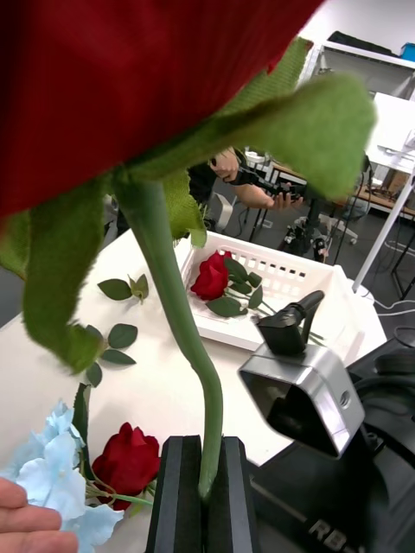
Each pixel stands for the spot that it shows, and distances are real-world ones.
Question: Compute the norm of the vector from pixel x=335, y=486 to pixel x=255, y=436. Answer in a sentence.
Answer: Measured in 3D, the distance from pixel x=335, y=486 to pixel x=255, y=436 is 0.370 m.

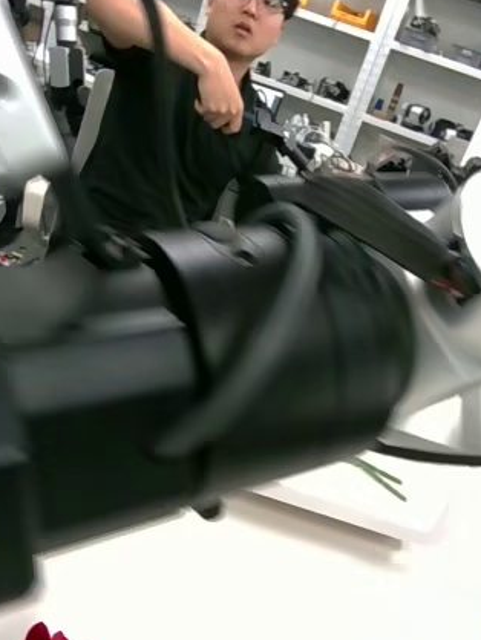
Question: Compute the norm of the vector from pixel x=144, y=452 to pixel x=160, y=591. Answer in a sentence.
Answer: Measured in 3D, the distance from pixel x=144, y=452 to pixel x=160, y=591 is 0.411 m.

